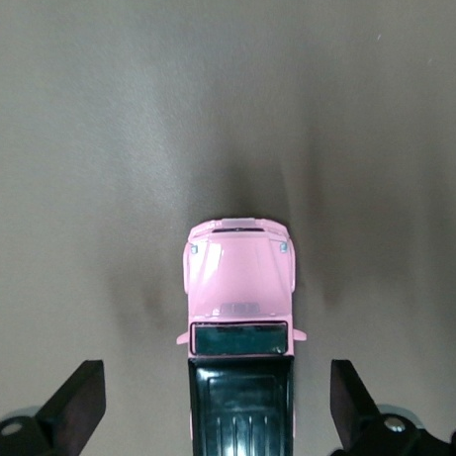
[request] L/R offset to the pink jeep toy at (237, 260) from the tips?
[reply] Right 0.009m.
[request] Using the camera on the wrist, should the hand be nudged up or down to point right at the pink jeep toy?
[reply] Up.
